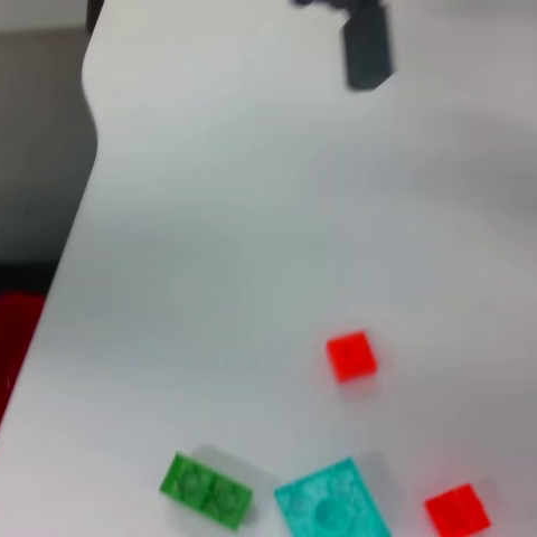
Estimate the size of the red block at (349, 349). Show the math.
Actual size: about 1.6 cm
Endpoints: (344, 335), (358, 376)
Apparent size = sqrt((358 - 344)^2 + (376 - 335)^2) = 43 px
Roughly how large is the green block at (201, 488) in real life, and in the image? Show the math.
Actual size: about 3.2 cm
Endpoints: (167, 472), (246, 511)
Apparent size = sqrt((246 - 167)^2 + (511 - 472)^2) = 88 px
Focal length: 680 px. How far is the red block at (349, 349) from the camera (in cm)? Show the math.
Distance = focal length * actual size / apparent size = 680 * 1.6 / 43 = 25.3 cm
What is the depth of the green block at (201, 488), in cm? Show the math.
Distance = focal length * actual size / apparent size = 680 * 3.2 / 88 = 24.7 cm
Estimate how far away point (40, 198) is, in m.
0.939
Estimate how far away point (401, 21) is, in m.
0.344
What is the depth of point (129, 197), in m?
0.321
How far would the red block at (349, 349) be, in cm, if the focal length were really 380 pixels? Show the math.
Distance = focal length * actual size / apparent size = 380 * 1.6 / 43 = 14.1 cm
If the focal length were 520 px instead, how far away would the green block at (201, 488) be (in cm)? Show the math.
Distance = focal length * actual size / apparent size = 520 * 3.2 / 88 = 18.9 cm
